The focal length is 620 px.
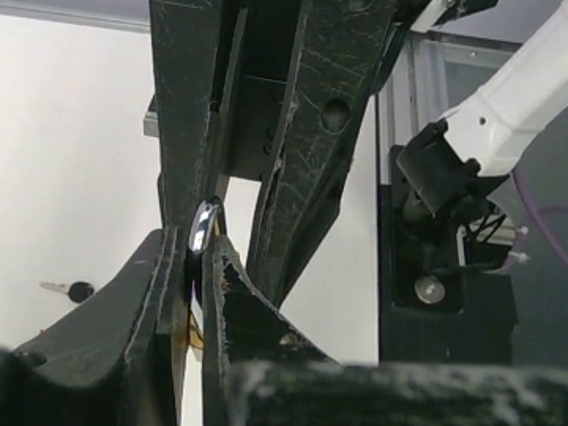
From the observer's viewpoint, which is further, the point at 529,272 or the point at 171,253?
the point at 529,272

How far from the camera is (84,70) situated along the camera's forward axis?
73.9 cm

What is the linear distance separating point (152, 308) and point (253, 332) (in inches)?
0.69

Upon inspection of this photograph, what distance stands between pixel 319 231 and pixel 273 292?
2.6cm

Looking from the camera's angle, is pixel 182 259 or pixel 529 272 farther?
pixel 529 272

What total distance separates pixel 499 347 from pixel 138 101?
0.476 metres

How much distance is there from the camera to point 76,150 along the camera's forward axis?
68.0 cm

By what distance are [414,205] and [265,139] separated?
45.0 cm

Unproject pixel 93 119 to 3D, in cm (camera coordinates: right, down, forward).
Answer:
(-22.4, -11.1, 70.5)

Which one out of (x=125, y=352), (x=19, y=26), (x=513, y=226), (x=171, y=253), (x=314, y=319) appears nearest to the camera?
(x=125, y=352)

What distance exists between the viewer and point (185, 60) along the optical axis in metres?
0.172

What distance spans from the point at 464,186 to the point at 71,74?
0.477 meters

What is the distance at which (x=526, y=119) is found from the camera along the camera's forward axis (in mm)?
513

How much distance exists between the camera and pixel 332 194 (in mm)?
194

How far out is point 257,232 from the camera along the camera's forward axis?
0.181 metres

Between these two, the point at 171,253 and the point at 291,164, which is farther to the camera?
the point at 291,164

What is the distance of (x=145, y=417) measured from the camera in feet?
0.226

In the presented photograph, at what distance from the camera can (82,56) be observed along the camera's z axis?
0.751 metres

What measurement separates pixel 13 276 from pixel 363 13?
53.3 cm

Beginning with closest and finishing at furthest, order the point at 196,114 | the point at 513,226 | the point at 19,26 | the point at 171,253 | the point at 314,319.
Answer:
the point at 171,253 → the point at 196,114 → the point at 314,319 → the point at 513,226 → the point at 19,26

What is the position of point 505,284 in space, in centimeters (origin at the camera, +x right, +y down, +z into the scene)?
(22.7, 7.3, 67.3)

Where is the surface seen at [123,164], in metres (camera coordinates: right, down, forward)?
(-0.181, -0.054, 0.680)

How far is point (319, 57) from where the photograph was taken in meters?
0.168
